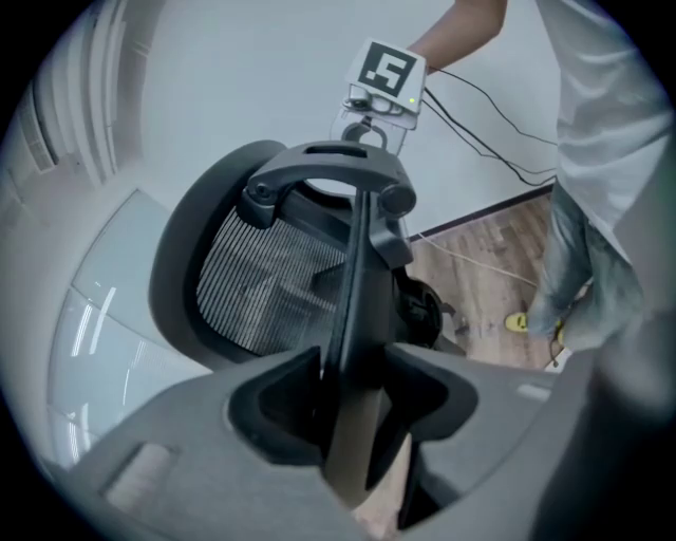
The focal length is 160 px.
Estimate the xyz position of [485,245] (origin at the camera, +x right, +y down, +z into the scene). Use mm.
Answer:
(1107, -183, 998)

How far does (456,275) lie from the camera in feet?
3.557

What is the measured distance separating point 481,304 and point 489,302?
0.196 ft

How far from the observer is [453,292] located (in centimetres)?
105.0

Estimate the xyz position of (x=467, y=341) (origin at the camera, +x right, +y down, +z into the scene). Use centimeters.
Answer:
(81.3, 47.9, 84.0)

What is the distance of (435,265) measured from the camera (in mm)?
1246

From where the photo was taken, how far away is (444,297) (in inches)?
42.77

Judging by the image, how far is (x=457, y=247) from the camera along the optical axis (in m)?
1.160

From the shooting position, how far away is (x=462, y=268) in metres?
1.071

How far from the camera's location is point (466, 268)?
1048mm

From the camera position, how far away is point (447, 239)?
1264 millimetres

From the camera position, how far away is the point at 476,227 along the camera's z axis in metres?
1.099

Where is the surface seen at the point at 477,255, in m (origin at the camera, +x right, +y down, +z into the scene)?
(1.038, -0.107, 1.017)
